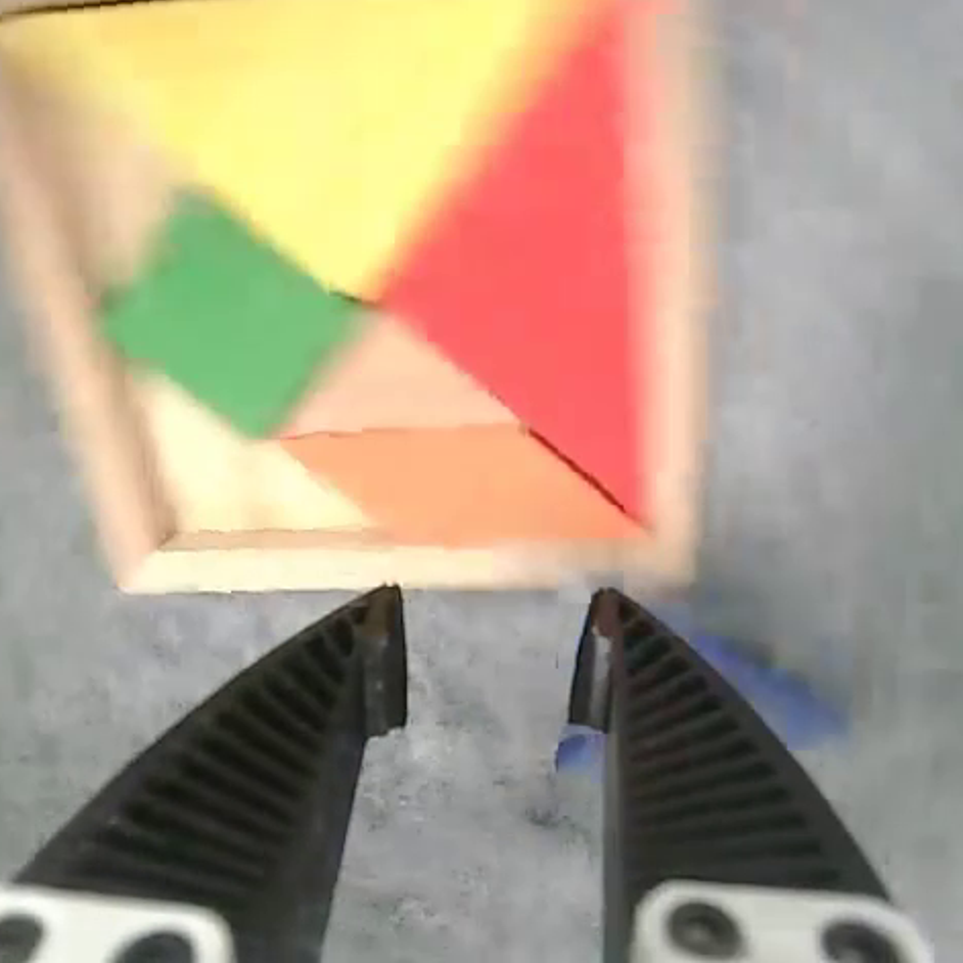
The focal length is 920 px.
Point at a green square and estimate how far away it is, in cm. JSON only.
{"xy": [221, 313], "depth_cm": 16.9}
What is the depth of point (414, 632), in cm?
21.4
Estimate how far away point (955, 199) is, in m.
0.170
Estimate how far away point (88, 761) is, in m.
0.232
